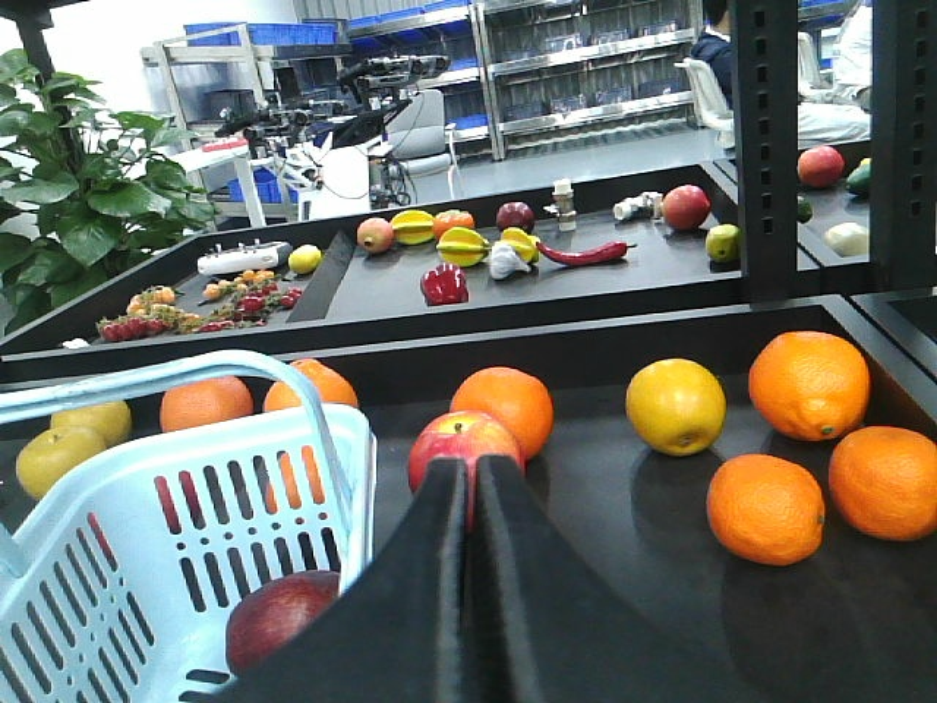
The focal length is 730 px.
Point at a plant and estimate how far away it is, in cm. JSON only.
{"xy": [106, 189], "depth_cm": 235.6}
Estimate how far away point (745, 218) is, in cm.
74.7
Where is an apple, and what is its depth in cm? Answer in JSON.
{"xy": [278, 611], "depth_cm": 43.2}
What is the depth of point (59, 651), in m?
0.399
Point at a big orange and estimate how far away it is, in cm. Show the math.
Position in the image: (883, 467)
Endpoints: (882, 426), (882, 538)
Span in the image = 538 - 426 = 112 px
Physical span ~ 7.3 cm
Distance = focal length * physical span / span in the image = 730 * 7.3 / 112 = 47.6 cm
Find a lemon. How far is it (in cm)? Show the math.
Position in the image: (675, 399)
Endpoints: (640, 369), (712, 442)
Span in the image = sqrt((712 - 640)**2 + (442 - 369)**2) = 103 px
Physical span ~ 8.4 cm
Distance = focal length * physical span / span in the image = 730 * 8.4 / 103 = 59.5 cm
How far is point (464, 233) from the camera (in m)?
1.308
